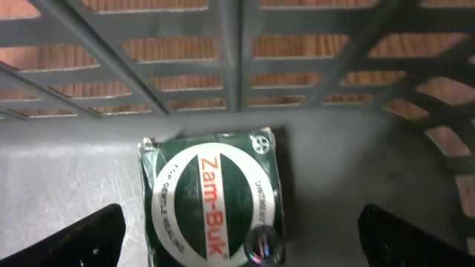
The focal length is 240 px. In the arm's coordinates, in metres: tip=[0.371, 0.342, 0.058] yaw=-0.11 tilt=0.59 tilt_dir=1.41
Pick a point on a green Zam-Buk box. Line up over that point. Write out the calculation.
Green Zam-Buk box: at (210, 177)
Where the gripper would land: (236, 214)
Error right in the picture ~ -0.011 m
Error up in the picture ~ 0.016 m
Picture right, in the arm's axes = (cos(yaw), sin(yaw)) = (cos(-0.11), sin(-0.11)) = (0.994, -0.110)
Picture up, in the arm's axes = (-sin(yaw), cos(yaw)) = (0.110, 0.994)
Move = error right * picture right + error up * picture up = -0.011 * (0.994, -0.110) + 0.016 * (0.110, 0.994) = (-0.009, 0.017) m
Target = tip + move = (0.371, 0.342) + (-0.009, 0.017) = (0.362, 0.359) m
Length of the move = sqrt((-0.009)**2 + 0.017**2) = 0.019 m
Lined up to begin with (within 0.02 m)? 0.019 < 0.02, so yes
